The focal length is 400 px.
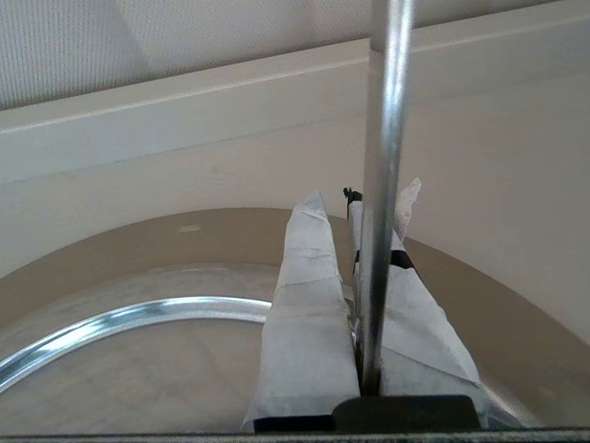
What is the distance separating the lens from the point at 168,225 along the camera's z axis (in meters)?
0.16

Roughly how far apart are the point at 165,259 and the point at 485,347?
11.5 cm

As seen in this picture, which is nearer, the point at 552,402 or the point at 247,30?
the point at 552,402

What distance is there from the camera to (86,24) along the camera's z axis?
17.3cm

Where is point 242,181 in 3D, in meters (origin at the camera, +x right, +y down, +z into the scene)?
(-0.022, -0.017, 0.169)

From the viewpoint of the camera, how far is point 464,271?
5.53 inches

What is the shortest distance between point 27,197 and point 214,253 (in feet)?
0.31

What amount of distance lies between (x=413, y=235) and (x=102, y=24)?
6.28 inches

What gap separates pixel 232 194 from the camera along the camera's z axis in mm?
166

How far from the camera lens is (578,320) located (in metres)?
0.13

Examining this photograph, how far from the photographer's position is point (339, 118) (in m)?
0.18

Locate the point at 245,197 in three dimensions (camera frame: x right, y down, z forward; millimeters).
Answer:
(-20, -10, 164)

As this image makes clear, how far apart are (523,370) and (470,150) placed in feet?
0.30

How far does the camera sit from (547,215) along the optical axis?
0.490ft

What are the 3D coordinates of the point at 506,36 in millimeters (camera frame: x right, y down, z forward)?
(90, -78, 164)

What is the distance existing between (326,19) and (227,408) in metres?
0.18

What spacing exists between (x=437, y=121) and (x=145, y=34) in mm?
138

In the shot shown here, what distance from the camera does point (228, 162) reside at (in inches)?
6.87

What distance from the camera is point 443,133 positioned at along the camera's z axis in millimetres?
172

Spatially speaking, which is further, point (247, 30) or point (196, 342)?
point (247, 30)

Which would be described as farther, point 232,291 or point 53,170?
point 53,170
